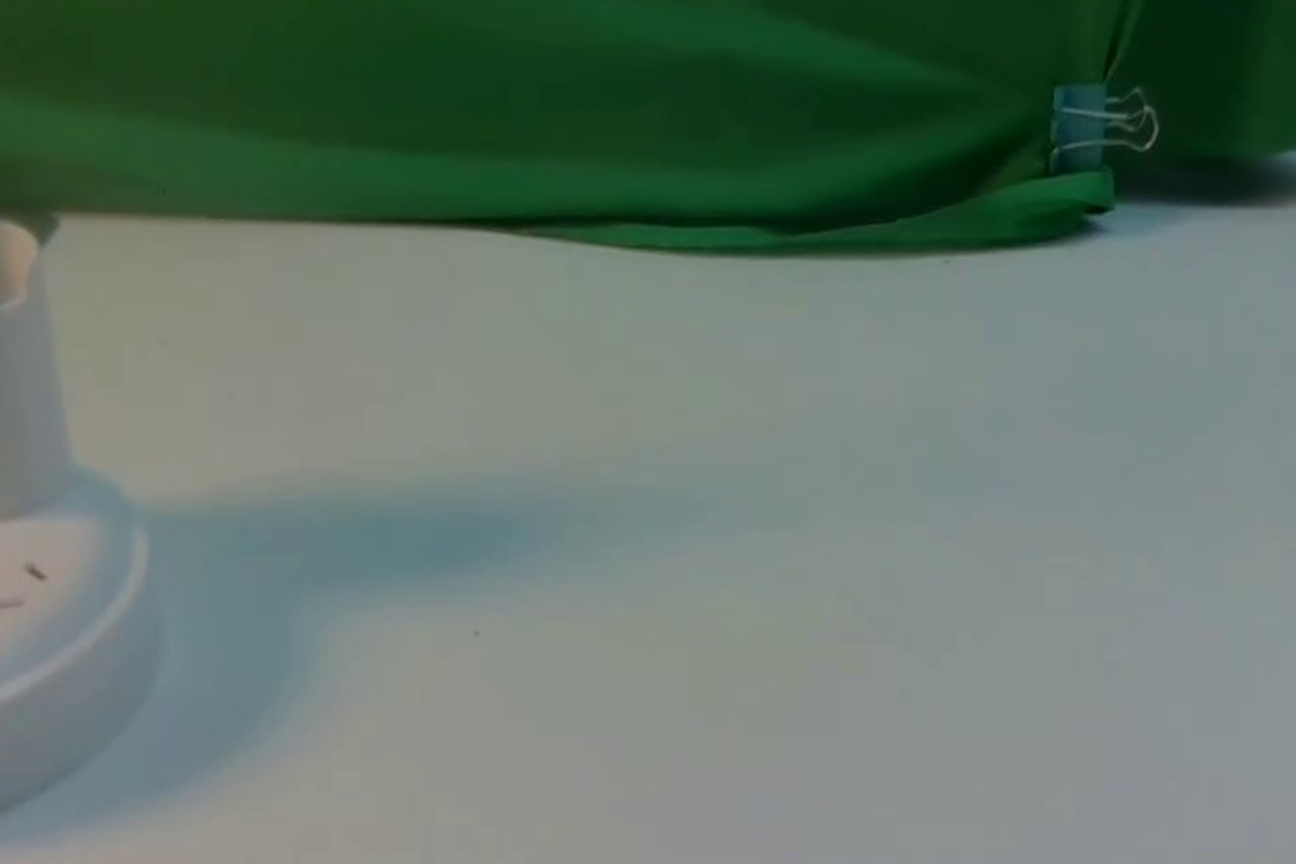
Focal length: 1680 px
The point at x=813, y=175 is 3 cm above the tabletop.
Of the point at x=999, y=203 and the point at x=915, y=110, the point at x=999, y=203 is lower.
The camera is 24 cm above the tabletop.
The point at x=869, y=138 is 4 cm above the tabletop.
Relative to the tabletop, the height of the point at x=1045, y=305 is 0 cm.
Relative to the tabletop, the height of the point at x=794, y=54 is 7 cm.
